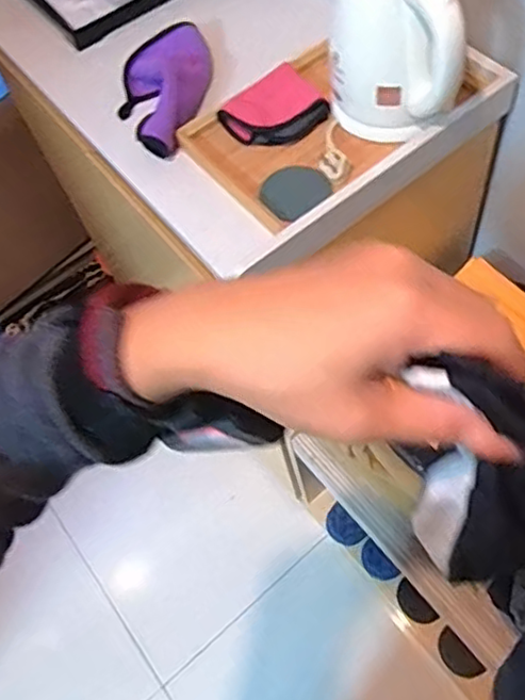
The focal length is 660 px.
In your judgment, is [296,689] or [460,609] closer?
[460,609]

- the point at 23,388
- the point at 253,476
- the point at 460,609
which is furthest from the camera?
the point at 253,476

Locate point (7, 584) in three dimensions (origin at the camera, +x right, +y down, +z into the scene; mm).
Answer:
(-477, 438, 1325)

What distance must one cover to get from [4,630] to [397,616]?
28.71 inches

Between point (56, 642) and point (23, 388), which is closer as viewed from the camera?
point (23, 388)

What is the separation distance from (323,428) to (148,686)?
4.039ft

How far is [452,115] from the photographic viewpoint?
0.722m

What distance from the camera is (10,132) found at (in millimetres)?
1420

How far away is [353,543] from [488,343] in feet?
3.651

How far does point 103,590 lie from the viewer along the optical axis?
136.4 cm

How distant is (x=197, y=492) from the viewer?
4.786 feet

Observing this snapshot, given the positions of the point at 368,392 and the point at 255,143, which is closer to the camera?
the point at 368,392

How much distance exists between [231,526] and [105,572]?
269 millimetres

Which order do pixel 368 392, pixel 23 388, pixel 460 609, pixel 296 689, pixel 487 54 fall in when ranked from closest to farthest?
pixel 368 392
pixel 23 388
pixel 487 54
pixel 460 609
pixel 296 689

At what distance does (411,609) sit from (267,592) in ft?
0.941

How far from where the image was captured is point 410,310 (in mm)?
220

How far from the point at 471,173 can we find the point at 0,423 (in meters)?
0.707

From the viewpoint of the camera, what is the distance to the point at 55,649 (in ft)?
4.288

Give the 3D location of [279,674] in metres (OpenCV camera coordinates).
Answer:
(0.036, 0.598, 1.279)

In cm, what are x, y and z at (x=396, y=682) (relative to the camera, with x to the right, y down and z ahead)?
(24.3, 59.0, 121.9)

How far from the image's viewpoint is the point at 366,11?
65.4cm

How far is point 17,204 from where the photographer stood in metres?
1.571

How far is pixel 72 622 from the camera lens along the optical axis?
132.6 cm
